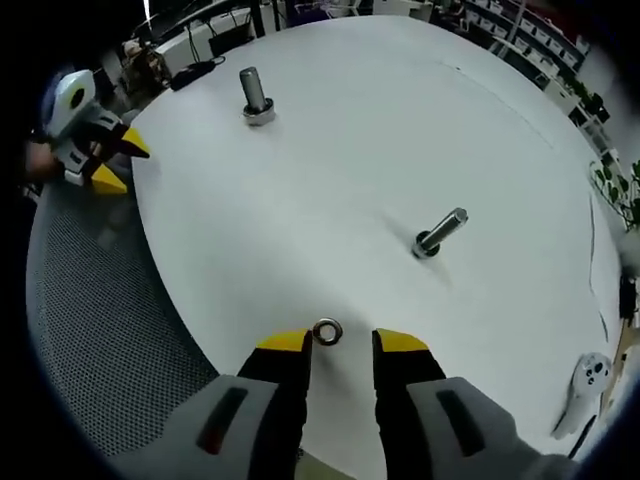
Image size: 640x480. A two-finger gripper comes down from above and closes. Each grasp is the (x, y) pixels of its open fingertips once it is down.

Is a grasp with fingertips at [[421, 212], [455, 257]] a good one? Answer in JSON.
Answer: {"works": true}

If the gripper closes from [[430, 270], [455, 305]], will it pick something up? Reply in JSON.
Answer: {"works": false, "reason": "misses"}

